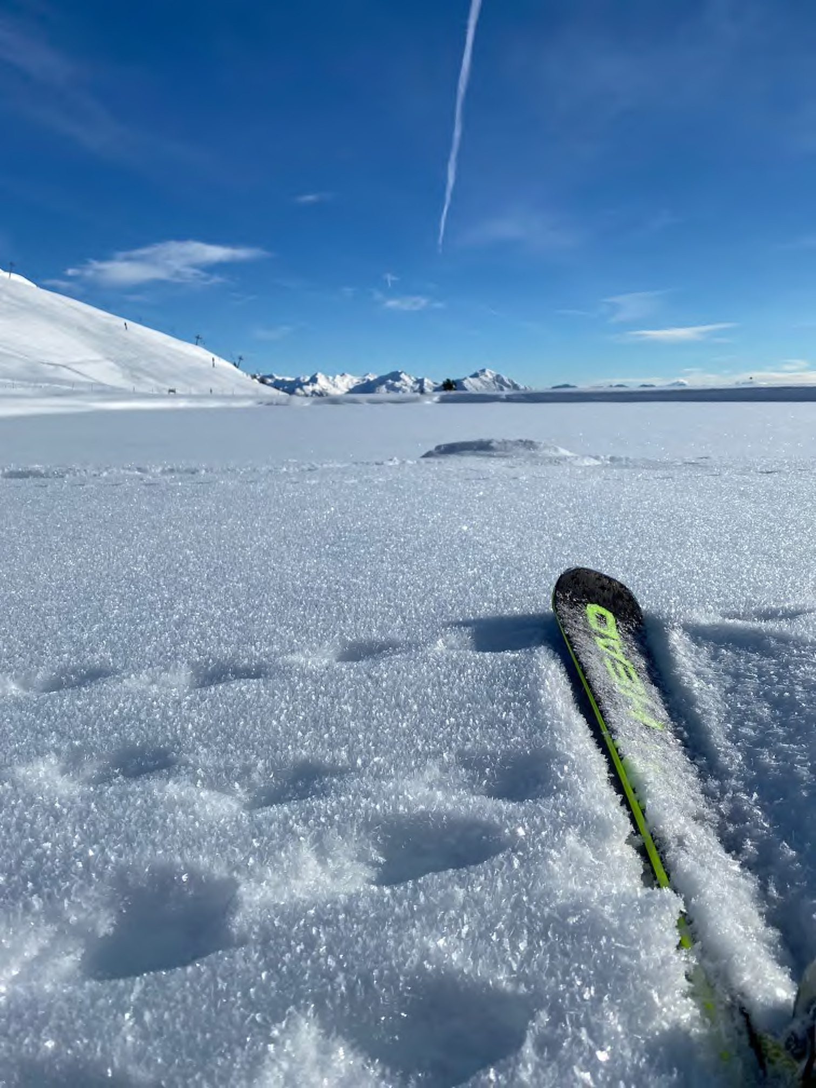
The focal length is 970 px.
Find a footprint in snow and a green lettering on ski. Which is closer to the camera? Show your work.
Footprint in snow: at (163, 923), depth ≈ 61.9 cm
Green lettering on ski: at (620, 664), depth ≈ 93.2 cm
Compare the depths: 61.9 < 93.2
Closer: footprint in snow
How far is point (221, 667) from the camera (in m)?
0.935
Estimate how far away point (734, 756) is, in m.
0.776
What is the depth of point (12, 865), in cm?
65.1
